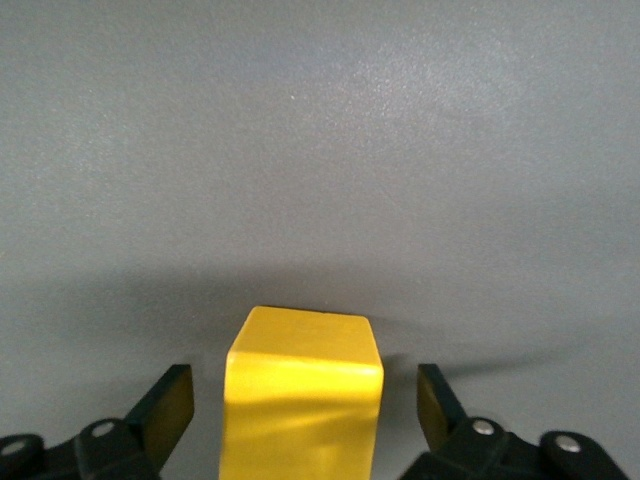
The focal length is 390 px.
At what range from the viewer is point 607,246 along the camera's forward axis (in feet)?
0.544

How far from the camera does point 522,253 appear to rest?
16.5 centimetres

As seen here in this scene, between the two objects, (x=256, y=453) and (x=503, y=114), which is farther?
(x=503, y=114)

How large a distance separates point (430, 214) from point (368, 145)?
0.127 ft

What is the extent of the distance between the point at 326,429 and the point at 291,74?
131 mm

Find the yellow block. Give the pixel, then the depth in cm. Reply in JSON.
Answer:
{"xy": [302, 391], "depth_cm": 11.8}

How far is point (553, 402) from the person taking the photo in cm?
17.5

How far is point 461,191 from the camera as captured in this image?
0.530 feet

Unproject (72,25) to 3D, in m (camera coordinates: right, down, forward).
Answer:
(-0.098, -0.085, 0.151)

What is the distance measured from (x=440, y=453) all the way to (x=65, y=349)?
0.523ft

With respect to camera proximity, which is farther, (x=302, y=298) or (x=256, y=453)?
(x=302, y=298)

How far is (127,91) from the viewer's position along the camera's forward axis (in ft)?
0.505

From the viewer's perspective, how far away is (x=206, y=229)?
6.36 inches

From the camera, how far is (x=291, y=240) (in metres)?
0.163

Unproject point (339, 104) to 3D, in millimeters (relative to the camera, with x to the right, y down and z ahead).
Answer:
(7, -55, 156)

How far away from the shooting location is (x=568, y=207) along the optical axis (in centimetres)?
16.3
